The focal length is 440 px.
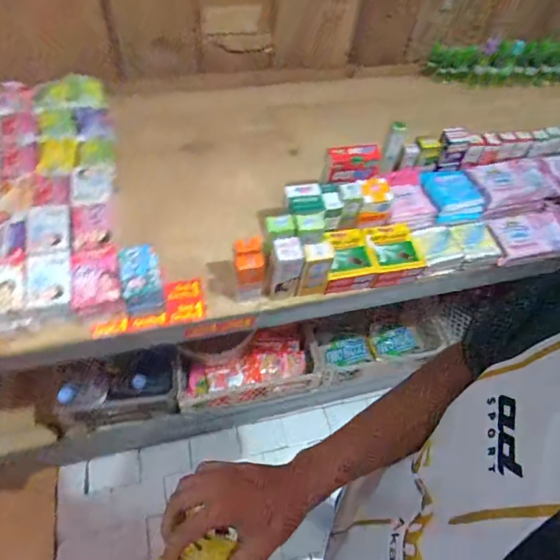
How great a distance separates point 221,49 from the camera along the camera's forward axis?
1025 millimetres

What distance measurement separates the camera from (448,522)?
0.313 m

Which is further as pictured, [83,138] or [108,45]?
[108,45]

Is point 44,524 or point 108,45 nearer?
point 108,45

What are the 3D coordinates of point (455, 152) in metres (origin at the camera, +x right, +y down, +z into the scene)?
(0.356, -0.257, 0.896)

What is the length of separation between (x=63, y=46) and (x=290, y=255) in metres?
0.902

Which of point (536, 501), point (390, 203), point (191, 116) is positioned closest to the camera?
point (536, 501)

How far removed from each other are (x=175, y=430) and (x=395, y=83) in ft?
3.655

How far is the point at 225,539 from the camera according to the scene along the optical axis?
42.2 centimetres

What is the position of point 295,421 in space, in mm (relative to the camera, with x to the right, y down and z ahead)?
(48, 451, 1409)

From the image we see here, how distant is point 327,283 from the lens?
2.409 ft

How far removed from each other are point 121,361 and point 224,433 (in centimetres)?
39.3

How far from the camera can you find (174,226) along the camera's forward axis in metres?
0.903

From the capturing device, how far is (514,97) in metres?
1.196

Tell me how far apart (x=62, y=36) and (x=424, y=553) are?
1255mm

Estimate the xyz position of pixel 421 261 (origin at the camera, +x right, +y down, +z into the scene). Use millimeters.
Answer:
(245, -33, 769)

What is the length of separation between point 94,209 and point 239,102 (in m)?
0.536

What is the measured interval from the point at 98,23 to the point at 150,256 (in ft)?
2.109

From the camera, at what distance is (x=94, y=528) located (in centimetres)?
118.2

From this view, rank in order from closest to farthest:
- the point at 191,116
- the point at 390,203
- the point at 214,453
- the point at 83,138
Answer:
the point at 390,203, the point at 83,138, the point at 191,116, the point at 214,453

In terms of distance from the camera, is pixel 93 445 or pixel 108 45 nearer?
pixel 108 45

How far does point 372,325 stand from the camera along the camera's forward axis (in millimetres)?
1452

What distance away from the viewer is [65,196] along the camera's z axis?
0.787 metres
